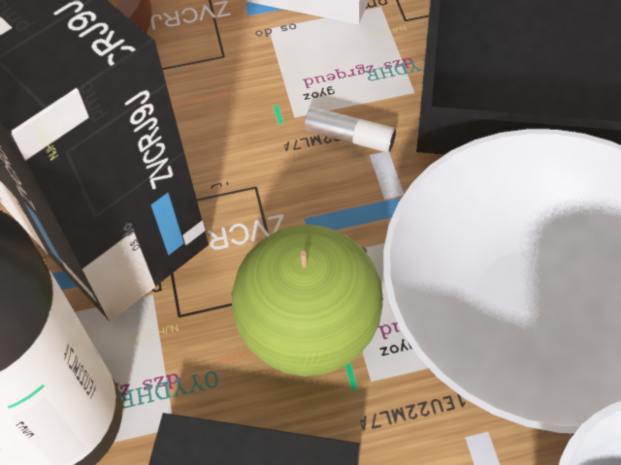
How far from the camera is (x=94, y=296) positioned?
1.414 ft

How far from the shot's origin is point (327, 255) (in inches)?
15.40

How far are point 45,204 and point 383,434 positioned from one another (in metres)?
0.184

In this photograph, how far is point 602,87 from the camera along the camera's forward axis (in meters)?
0.513

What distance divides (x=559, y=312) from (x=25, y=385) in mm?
253

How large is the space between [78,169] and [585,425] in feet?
0.706

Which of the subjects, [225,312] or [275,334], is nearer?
[275,334]

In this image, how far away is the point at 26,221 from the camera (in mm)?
451

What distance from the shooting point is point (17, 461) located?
378mm

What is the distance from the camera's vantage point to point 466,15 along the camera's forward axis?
0.548 metres

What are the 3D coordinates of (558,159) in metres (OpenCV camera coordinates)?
(0.126, -0.037, 0.450)

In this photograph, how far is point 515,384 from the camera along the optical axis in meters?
0.416

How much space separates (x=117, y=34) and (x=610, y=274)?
26.7cm

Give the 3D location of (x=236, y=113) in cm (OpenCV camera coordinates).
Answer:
(-4.3, -6.9, 51.8)

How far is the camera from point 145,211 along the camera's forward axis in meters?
0.408

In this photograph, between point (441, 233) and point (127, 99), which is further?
point (441, 233)

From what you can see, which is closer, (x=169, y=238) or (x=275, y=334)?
(x=275, y=334)

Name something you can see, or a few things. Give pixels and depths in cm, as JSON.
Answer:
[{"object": "bowl", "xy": [515, 274], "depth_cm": 45.0}]
